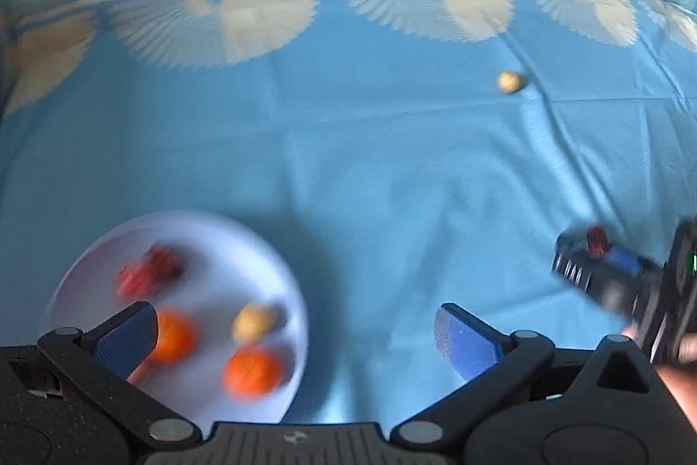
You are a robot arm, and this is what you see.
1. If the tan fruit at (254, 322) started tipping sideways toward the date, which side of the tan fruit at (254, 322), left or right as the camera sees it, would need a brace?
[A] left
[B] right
B
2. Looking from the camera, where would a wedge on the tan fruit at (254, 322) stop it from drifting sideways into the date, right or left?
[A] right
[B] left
A
